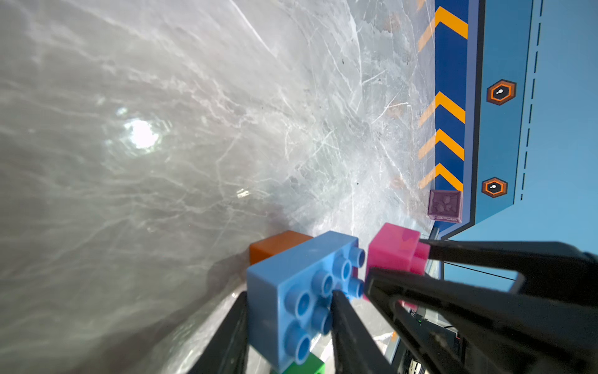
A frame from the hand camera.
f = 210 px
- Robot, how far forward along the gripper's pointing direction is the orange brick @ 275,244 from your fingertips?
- 2.4 cm
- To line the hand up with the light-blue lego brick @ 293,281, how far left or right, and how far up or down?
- Right: 0.0 cm / up: 2.2 cm
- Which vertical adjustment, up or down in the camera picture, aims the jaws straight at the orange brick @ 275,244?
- Up
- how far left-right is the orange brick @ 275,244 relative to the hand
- Left: 0.9 cm
